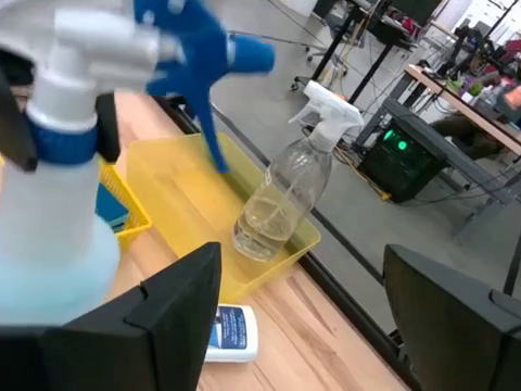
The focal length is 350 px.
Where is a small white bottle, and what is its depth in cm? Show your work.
Position in the image: (232, 330)
Edges: (231, 304), (231, 362)
Apparent span = 362 - 304 = 58 px
Real span: about 6.1 cm
Distance = focal length * real span / apparent span = 350 * 6.1 / 58 = 36.8 cm
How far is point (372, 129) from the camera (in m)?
3.060
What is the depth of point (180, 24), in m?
0.143
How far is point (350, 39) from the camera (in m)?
3.420
